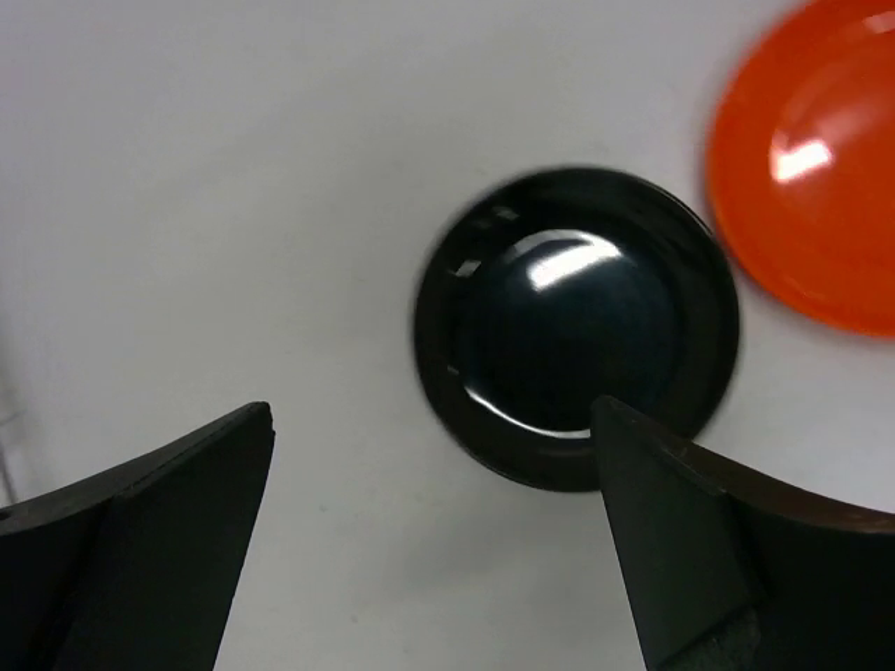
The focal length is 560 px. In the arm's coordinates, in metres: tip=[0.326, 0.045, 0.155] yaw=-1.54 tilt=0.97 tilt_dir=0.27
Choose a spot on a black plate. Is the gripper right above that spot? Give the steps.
Black plate: pixel (579, 287)
Where the gripper would land: (525, 392)
Gap right in the image ≈ 0.027 m
Gap up in the image ≈ 0.049 m
Image right, in the arm's axes = (cos(yaw), sin(yaw)) = (cos(-1.54), sin(-1.54)) = (0.031, -1.000)
Image up, in the arm's axes = (-sin(yaw), cos(yaw)) = (1.000, 0.031)
Move = gap right × image right + gap up × image up = 0.027 × (0.031, -1.000) + 0.049 × (1.000, 0.031) = (0.050, -0.025) m
Goal = tip + move = (0.326, 0.045) + (0.050, -0.025) = (0.376, 0.020) m
Length of the move = √(0.050² + (-0.025)²) = 0.056 m
Lined up (within 0.02 m)? 0.056 ≥ 0.02, so no
